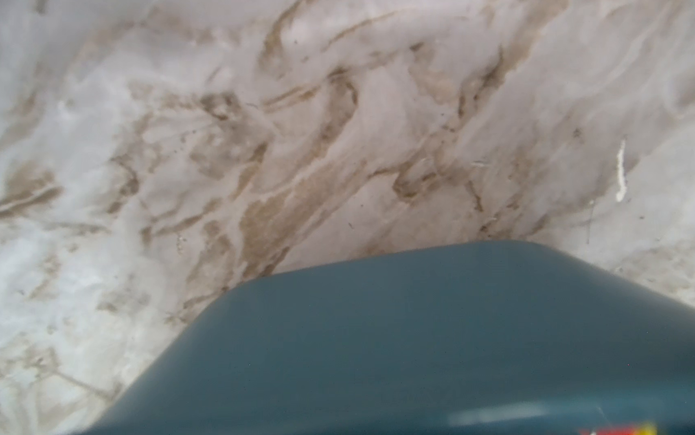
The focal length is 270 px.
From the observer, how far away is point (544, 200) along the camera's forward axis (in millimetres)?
84

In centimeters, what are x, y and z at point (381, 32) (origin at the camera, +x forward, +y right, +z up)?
(7.1, 0.9, 4.5)

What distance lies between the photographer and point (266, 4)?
69mm

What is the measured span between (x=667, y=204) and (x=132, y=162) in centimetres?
16.1

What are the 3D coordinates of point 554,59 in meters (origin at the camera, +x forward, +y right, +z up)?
(0.073, 0.055, 0.039)

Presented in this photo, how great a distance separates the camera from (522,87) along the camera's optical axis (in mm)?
75

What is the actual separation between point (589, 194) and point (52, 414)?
20.8cm

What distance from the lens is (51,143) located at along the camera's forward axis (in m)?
0.078

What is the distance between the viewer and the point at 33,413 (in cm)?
10.7

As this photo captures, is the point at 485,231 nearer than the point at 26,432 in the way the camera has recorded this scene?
Yes

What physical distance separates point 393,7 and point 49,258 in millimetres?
126

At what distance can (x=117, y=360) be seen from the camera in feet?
0.328

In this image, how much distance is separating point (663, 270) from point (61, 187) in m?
0.192

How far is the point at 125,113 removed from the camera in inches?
2.99

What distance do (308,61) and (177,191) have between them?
53 millimetres

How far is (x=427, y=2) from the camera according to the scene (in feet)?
0.227

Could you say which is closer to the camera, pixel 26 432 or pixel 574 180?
pixel 574 180

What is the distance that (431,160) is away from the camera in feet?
0.264

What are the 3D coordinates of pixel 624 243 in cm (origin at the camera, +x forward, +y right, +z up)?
(8.8, 8.8, -0.8)

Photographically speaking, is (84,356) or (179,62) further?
(84,356)

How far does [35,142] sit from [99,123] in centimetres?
2.0
